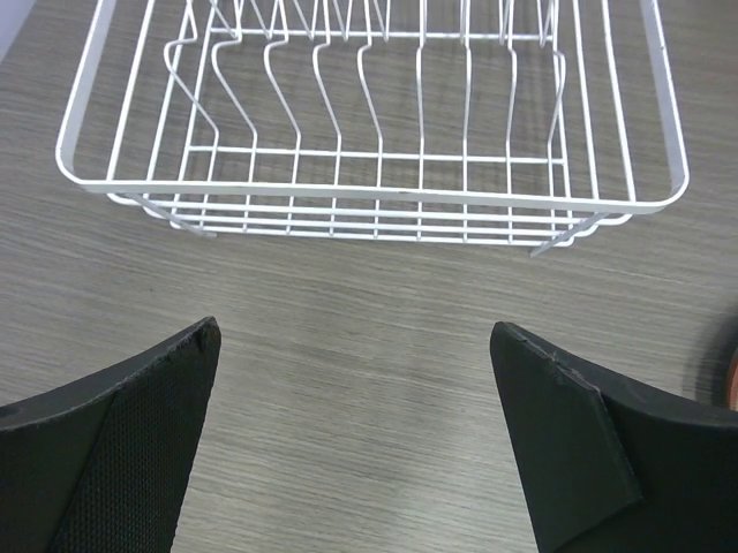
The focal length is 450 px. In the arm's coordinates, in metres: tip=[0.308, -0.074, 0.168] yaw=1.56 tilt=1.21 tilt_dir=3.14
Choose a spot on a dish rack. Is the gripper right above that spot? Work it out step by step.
Dish rack: at (367, 120)
Where the gripper would land: (365, 384)
Offset right in the picture ≈ 0.002 m
Offset up in the picture ≈ 0.202 m
Picture right, in the arm's axes = (cos(yaw), sin(yaw)) = (cos(1.56), sin(1.56)) = (0.011, 1.000)
Picture up, in the arm's axes = (-sin(yaw), cos(yaw)) = (-1.000, 0.011)
Move = offset right × picture right + offset up × picture up = 0.002 × (0.011, 1.000) + 0.202 × (-1.000, 0.011) = (-0.202, 0.004) m
New position = tip + move = (0.308, -0.074) + (-0.202, 0.004) = (0.106, -0.070) m
Length of the move = √((-0.202)² + 0.004²) = 0.202 m
Lined up (within 0.02 m)? 0.202 ≥ 0.02, so no
